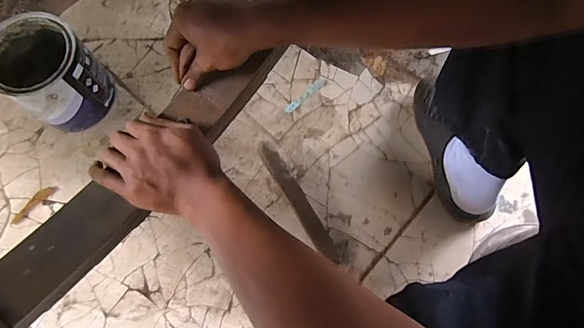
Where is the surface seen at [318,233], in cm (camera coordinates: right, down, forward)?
(4.2, 11.4, 61.0)

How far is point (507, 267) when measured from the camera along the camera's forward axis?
38.4 cm

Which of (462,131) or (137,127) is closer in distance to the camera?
(137,127)

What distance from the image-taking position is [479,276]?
379 millimetres

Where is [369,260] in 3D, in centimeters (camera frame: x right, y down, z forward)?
(12.9, 16.2, 63.2)

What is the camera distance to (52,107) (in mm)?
583

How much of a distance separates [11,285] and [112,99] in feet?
1.43

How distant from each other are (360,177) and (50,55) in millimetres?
588

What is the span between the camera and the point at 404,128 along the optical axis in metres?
0.71

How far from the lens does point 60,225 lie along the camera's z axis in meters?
0.37

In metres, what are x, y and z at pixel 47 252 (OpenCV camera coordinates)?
(-0.239, 0.087, 0.354)

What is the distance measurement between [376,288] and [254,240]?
38.8 centimetres

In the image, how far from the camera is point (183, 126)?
1.343 ft

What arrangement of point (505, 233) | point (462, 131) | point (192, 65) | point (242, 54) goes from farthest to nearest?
point (505, 233), point (462, 131), point (192, 65), point (242, 54)

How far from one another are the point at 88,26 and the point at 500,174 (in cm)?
78.4

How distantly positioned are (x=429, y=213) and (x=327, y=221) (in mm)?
174

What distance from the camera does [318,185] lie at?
2.201 feet

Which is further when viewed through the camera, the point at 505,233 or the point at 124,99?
the point at 124,99

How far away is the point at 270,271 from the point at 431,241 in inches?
17.59

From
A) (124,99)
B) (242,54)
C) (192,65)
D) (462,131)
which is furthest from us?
(124,99)

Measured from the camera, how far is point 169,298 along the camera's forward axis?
61.5cm

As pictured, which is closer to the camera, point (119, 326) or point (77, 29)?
point (119, 326)

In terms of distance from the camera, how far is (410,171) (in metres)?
0.67
